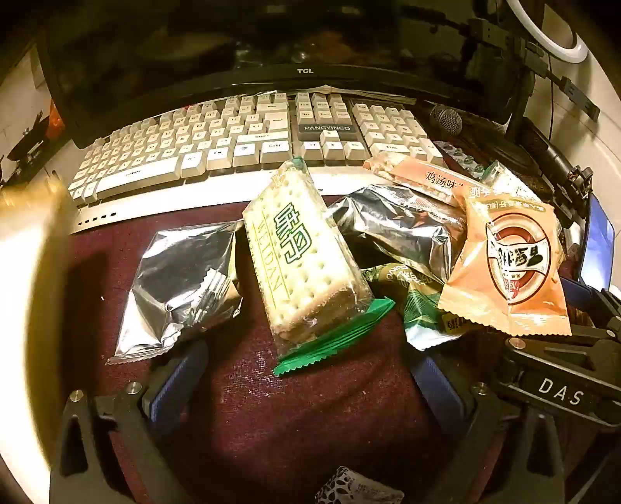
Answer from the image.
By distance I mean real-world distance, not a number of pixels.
| point-to-point distance the spot at column 184, row 352–the spot at column 389, row 317 | 10.3 centimetres |
| which nearer the spot at column 185, row 327 or the spot at column 442, row 84 | the spot at column 185, row 327 |
| Distance (the spot at column 423, row 340, the spot at column 284, row 370) | 6.1 centimetres |
